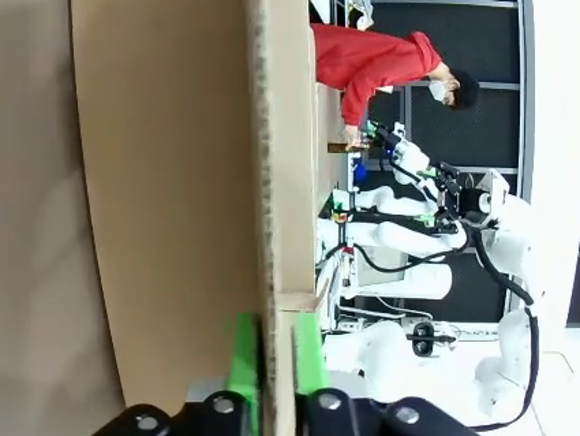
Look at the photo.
Question: what depth is point [406, 104] at
Answer in a sentence.
Answer: Point [406, 104] sits about 4.74 m away.

Question: What's the depth of point [67, 209] in this frame? Answer in a sentence.
Answer: The camera is 0.22 m from point [67, 209].

Question: Does the camera see point [446, 28] at a greater distance than point [453, 297]? Answer yes or no.
Answer: no

Question: For point [352, 239] and point [530, 134], which is farther from the camera? Answer in a sentence.
Answer: Point [530, 134] is further away.

